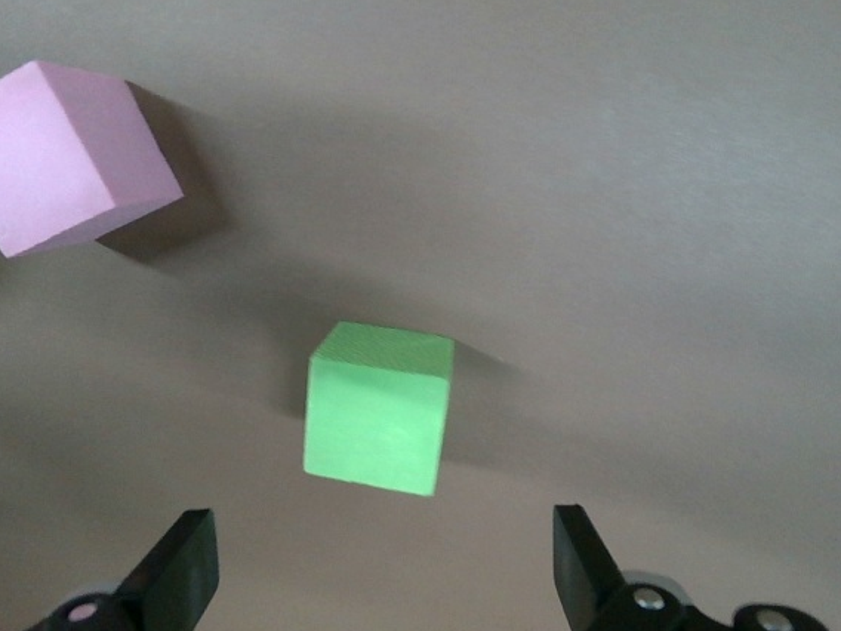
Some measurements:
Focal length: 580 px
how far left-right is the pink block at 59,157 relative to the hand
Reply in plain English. Should be 13.8 centimeters left.
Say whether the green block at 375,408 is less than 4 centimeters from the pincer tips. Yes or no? No.
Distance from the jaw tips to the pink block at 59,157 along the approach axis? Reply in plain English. Looks like 8.5 centimeters.
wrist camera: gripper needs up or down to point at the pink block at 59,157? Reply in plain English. Looks like up.
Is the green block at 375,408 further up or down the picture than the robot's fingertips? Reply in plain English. In the picture, the green block at 375,408 appears further up.
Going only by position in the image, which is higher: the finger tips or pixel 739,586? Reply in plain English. In the image, the finger tips appear higher than pixel 739,586.
